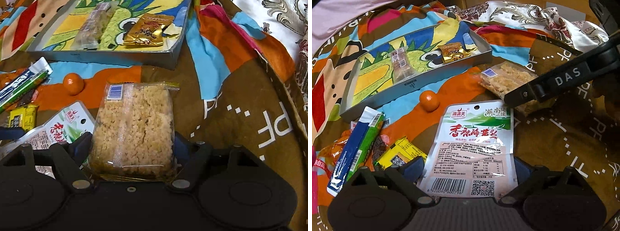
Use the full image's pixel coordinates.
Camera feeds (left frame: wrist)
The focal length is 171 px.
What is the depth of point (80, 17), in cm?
41.5
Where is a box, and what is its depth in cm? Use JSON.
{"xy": [173, 58], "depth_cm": 20.8}
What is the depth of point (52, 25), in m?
0.406
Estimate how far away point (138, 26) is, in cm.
28.1
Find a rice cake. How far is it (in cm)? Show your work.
Location: (134, 119)
Edges: (94, 130), (174, 132)
Size in the image = sqrt((174 - 94)^2 + (132 - 130)^2) = 80 px
Actual size ≈ 6.2 cm
Depth = focal length * actual size / size in the image = 171 * 6.2 / 80 = 13.3 cm
